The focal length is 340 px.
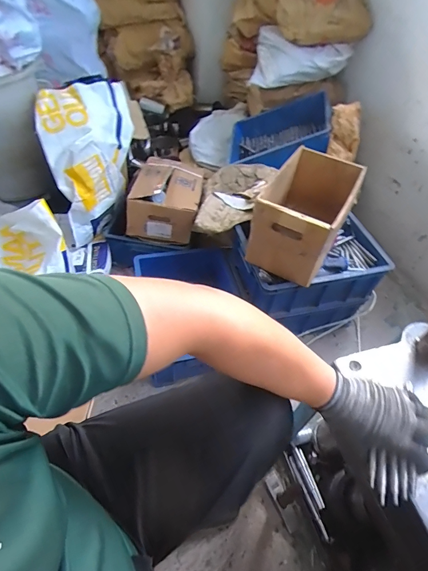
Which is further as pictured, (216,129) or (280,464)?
(216,129)

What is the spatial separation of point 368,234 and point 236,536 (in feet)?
2.898

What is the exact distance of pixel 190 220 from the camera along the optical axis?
1.077 meters

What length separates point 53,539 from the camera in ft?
0.871

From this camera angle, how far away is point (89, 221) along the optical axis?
1.068 metres

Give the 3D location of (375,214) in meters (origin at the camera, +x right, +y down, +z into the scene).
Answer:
(0.657, -0.287, 1.387)

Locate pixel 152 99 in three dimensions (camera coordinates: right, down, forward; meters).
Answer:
(-0.299, -0.905, 1.657)

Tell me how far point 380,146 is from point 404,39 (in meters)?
0.333

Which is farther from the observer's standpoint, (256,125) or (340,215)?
(256,125)

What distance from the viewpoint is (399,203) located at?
1.297 meters

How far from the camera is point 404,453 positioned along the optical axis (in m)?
0.454

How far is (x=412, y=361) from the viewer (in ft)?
1.942

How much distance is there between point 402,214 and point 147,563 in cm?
132.5

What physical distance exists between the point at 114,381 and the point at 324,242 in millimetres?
608

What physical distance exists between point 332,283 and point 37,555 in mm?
842

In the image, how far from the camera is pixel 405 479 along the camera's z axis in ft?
1.479

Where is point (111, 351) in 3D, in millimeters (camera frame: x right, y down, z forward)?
(-84, 54, 280)

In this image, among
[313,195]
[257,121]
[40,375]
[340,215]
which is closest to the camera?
[40,375]

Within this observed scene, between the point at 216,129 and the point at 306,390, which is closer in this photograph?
the point at 306,390

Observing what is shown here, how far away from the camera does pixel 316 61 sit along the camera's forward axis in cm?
127.6

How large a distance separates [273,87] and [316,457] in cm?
129.0

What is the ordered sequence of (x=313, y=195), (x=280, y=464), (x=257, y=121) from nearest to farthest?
(x=280, y=464), (x=313, y=195), (x=257, y=121)

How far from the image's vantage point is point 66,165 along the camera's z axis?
101.2cm
